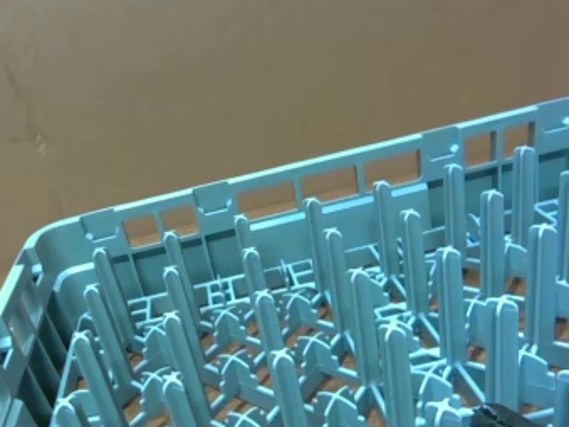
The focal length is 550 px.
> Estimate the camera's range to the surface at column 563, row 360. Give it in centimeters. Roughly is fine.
35cm
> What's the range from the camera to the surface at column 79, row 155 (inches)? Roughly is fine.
22in
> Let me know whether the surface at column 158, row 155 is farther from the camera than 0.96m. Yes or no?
no
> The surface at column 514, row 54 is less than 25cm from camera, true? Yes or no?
no
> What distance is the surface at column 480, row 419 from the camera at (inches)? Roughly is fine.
4in
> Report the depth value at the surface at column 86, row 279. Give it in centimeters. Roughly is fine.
43cm
